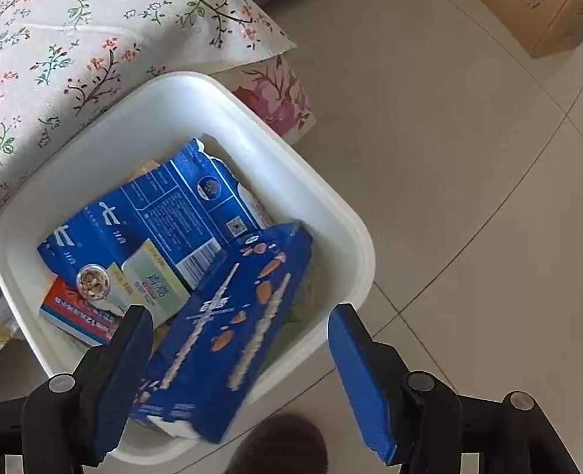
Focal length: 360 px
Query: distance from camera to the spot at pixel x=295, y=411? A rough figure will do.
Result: ~0.44 meters
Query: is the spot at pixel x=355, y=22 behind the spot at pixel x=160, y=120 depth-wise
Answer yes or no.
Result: yes
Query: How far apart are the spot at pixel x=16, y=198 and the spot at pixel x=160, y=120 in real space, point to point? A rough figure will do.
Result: ~0.13 meters
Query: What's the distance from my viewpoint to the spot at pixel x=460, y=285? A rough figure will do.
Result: ~0.49 meters
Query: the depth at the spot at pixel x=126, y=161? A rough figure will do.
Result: ~0.29 meters
